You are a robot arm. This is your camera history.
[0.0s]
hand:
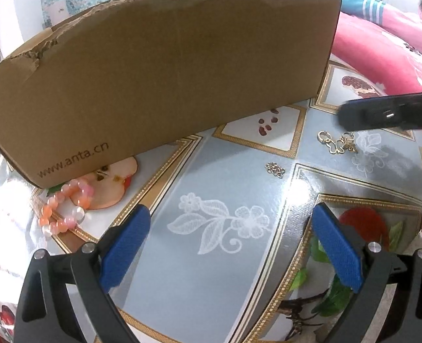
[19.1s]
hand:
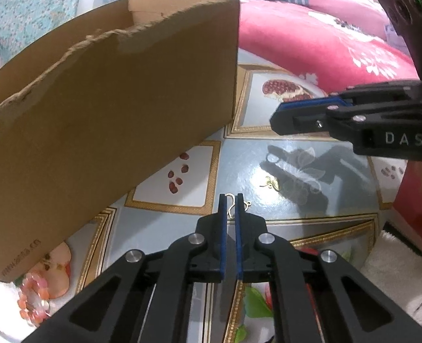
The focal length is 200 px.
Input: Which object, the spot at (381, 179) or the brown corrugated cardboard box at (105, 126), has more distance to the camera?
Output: Probably the spot at (381, 179).
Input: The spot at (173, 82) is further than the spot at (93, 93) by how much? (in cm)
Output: Approximately 2.9 cm.
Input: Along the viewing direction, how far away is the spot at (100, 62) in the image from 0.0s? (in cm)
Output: 8.3 cm.
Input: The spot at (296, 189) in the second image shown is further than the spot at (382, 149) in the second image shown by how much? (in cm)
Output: Just about 7.1 cm.
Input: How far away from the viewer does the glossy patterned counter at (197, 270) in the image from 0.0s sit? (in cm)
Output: Approximately 10.0 cm.
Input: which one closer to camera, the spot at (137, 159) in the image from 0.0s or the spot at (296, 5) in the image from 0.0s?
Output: Pretty sure it's the spot at (296, 5) in the image from 0.0s.
